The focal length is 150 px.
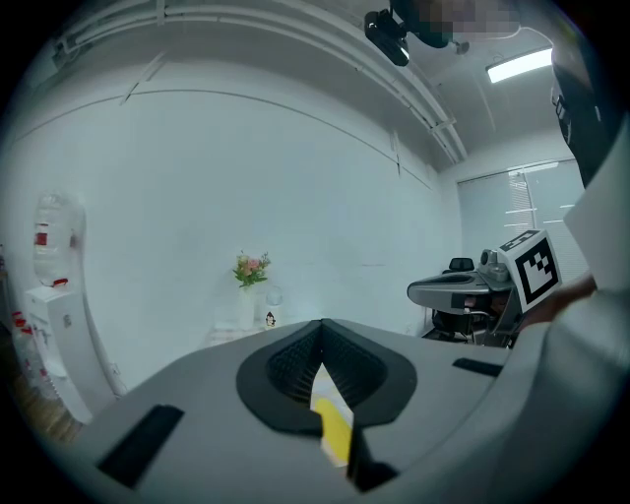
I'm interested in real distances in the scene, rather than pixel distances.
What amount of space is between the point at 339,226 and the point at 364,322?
0.710m

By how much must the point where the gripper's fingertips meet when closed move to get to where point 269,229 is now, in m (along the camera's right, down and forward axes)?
(-0.257, -0.145, 0.642)

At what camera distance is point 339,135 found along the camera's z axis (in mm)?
961

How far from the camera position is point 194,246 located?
597 mm

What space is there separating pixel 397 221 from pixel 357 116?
103.3 centimetres

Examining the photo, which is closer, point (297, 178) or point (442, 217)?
point (297, 178)

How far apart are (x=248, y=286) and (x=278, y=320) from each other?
0.699ft

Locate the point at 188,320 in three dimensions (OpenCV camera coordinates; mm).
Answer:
(-634, 363, 550)

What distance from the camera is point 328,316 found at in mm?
861

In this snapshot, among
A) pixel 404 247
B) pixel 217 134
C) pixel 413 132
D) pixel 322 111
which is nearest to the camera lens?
pixel 217 134

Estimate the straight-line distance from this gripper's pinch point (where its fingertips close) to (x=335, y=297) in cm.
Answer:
82.8

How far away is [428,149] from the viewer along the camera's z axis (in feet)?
5.247

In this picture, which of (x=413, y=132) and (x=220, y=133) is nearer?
(x=220, y=133)

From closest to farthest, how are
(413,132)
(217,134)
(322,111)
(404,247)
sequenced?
(217,134), (322,111), (404,247), (413,132)

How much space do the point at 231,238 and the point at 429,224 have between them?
1.880m

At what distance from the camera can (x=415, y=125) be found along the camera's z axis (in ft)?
4.341

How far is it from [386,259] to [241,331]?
107.2 cm

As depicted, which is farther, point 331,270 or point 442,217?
point 442,217

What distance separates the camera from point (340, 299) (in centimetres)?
90.1

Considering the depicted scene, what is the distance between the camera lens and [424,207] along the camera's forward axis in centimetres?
140.2

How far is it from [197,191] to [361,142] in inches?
48.54

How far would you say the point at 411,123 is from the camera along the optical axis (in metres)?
1.333

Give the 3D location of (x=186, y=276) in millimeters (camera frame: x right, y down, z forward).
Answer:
(-628, 140, 571)

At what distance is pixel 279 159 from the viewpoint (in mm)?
781

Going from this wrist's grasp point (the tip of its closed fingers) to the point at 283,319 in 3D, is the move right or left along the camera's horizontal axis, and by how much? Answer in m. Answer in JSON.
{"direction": "left", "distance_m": 0.167}

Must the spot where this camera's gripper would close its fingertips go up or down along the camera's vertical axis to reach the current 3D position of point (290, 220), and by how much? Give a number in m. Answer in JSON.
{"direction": "up", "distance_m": 0.204}

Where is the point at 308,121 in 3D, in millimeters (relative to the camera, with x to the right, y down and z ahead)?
(-57, -896, 864)
